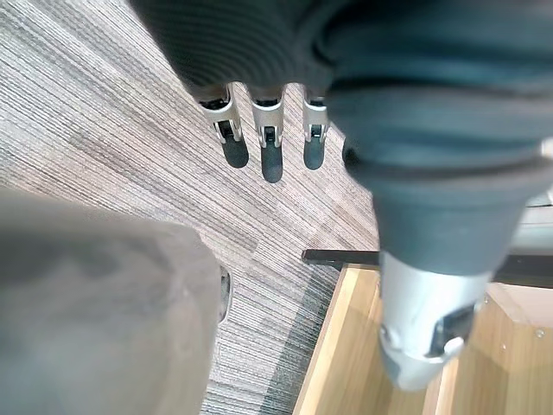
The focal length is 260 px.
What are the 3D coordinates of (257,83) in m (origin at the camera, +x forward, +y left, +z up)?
(0.075, 0.007, 0.038)

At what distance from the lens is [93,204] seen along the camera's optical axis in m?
0.32

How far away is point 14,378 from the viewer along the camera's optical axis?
68 millimetres

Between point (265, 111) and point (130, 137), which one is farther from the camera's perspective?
point (130, 137)

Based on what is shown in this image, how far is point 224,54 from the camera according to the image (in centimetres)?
6.6

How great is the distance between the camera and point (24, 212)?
0.12 metres

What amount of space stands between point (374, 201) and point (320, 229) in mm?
480

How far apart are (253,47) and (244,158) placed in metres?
0.13

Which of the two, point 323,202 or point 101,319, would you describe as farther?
point 323,202

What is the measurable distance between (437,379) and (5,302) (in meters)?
0.34

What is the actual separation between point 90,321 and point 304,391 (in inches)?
14.24

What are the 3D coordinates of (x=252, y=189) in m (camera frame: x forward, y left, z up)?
(0.446, 0.053, 0.044)

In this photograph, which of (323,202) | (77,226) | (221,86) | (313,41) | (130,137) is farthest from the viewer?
(323,202)

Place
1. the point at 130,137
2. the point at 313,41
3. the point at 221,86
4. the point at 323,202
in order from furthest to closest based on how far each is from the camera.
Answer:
the point at 323,202 → the point at 130,137 → the point at 221,86 → the point at 313,41

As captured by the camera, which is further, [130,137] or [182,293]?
[130,137]

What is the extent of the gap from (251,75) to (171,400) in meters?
0.13

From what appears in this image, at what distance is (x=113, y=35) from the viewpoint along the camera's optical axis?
0.34 metres

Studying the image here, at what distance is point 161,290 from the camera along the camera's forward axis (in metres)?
0.09

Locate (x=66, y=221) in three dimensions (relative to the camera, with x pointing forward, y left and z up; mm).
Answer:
(125, 104, -3)

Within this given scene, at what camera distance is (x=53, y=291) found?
98 millimetres

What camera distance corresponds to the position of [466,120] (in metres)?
0.04

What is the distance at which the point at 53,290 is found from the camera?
99 mm

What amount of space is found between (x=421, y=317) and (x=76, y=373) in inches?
4.03
